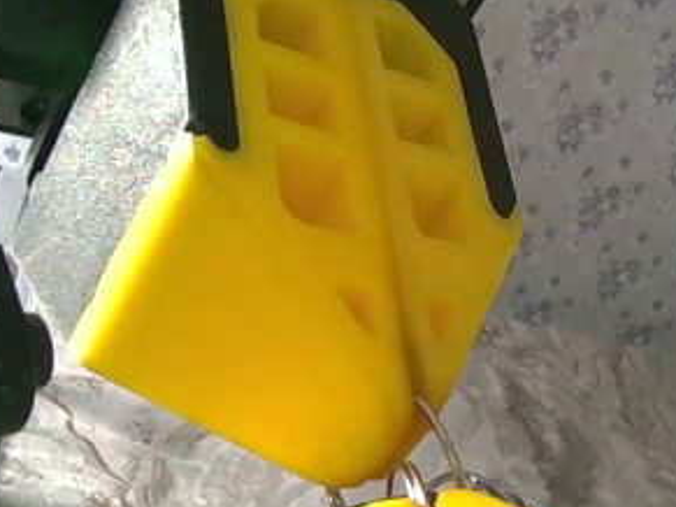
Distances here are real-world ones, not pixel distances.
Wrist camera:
Between the spot at (584, 336) and the spot at (289, 268), the distance is 71.5 centimeters.
The depth of the spot at (584, 336) is 77.3 centimeters.
The Euclidean distance from the spot at (47, 445) to the spot at (514, 140) measures 41.8 centimeters.
